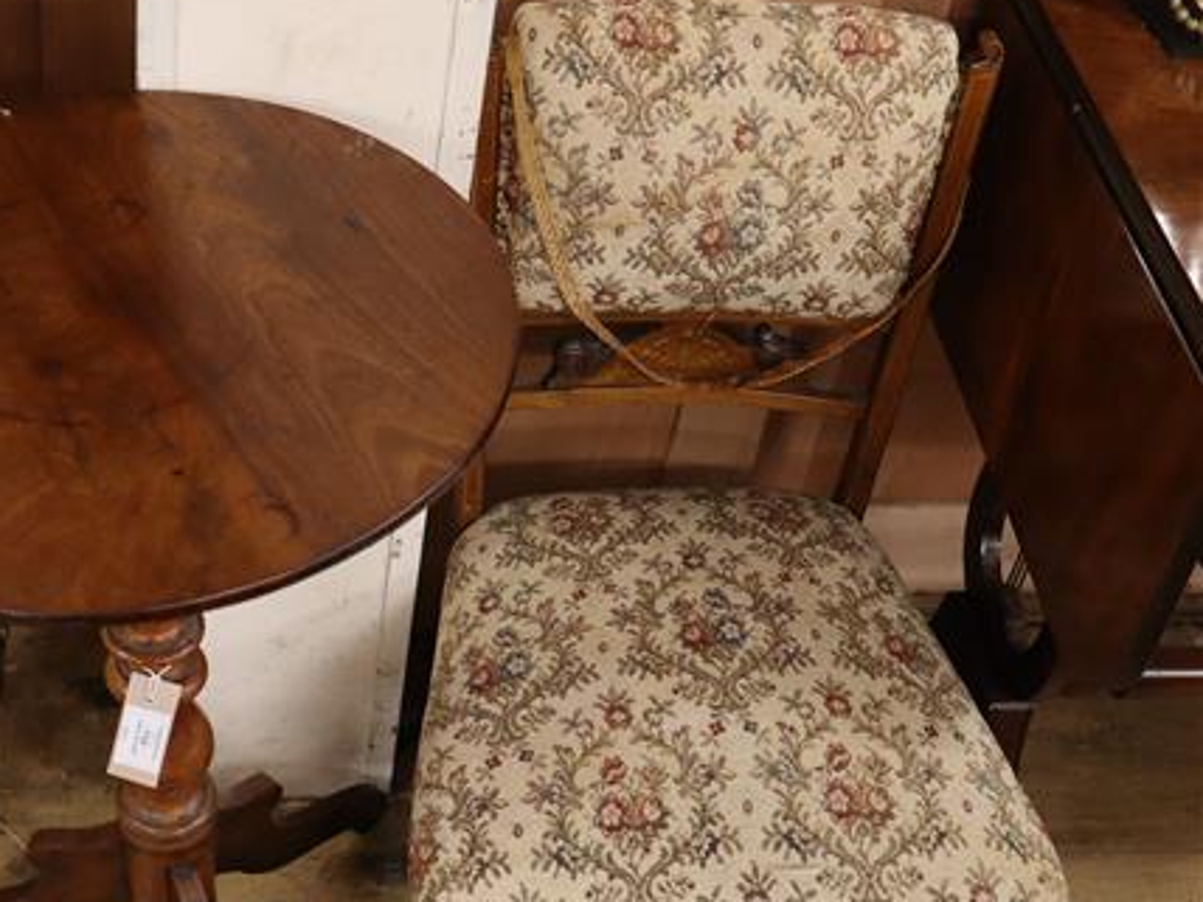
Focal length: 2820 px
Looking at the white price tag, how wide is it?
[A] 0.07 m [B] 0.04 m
[B] 0.04 m
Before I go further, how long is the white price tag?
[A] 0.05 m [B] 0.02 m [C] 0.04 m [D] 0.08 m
[D] 0.08 m
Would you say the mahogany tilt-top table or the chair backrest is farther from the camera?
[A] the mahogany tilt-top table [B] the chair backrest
[B] the chair backrest
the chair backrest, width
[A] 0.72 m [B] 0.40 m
[B] 0.40 m
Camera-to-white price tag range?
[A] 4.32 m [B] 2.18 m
[B] 2.18 m
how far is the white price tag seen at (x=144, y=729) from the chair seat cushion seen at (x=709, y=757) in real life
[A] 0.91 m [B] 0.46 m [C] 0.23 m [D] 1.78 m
[B] 0.46 m
